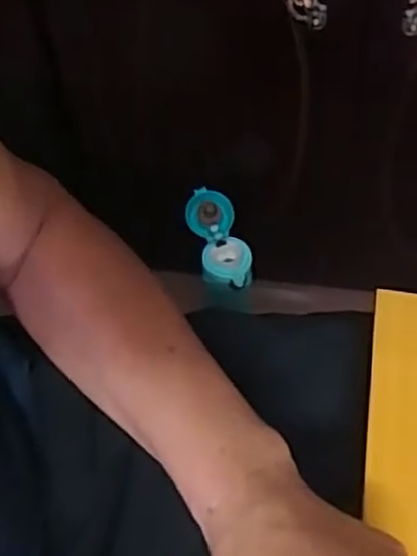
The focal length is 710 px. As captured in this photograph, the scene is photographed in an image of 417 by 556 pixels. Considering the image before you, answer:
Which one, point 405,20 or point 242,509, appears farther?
point 405,20

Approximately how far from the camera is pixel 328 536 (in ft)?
1.09

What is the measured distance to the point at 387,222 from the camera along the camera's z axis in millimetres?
901

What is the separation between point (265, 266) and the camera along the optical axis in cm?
99.1

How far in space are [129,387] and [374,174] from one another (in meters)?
0.55

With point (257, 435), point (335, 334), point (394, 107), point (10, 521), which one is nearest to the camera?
point (257, 435)

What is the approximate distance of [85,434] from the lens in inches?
19.91

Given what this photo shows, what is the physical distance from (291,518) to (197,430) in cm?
6.4

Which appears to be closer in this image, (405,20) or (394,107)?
(405,20)

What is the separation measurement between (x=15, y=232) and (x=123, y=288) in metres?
0.07

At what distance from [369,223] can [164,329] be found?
22.06 inches

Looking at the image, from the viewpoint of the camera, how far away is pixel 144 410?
384 millimetres

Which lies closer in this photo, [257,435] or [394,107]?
[257,435]

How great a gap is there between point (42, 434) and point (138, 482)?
0.245 ft

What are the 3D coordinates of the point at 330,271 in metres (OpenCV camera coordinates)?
(0.169, -0.009, 0.981)

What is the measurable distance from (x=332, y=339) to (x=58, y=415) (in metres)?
0.21

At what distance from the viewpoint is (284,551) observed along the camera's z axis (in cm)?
32.3

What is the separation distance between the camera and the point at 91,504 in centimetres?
48.8

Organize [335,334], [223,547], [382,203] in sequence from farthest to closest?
[382,203]
[335,334]
[223,547]

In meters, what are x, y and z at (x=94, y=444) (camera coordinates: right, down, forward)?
(-0.079, 0.115, 0.504)

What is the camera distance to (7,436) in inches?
19.00

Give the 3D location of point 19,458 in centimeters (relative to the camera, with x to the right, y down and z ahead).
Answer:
(-12.7, 12.1, 48.7)

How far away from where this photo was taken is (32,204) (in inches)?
16.52
